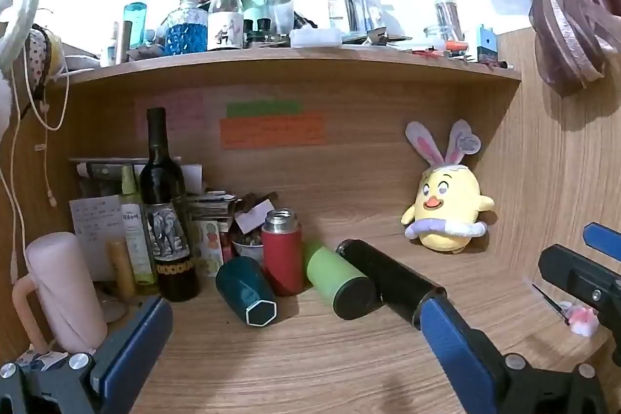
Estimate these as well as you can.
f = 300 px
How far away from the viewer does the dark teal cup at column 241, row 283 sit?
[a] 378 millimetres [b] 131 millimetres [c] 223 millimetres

[a] 378 millimetres

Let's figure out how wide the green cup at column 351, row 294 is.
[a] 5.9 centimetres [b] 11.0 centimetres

[a] 5.9 centimetres

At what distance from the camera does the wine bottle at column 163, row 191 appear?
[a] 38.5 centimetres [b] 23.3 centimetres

[a] 38.5 centimetres

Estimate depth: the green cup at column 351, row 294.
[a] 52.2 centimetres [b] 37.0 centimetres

[b] 37.0 centimetres

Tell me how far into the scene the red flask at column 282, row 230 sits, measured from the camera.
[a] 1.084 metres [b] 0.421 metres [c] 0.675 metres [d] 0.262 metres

[b] 0.421 metres

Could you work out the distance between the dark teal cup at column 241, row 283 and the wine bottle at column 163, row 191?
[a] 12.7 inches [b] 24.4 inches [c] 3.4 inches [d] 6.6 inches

[d] 6.6 inches

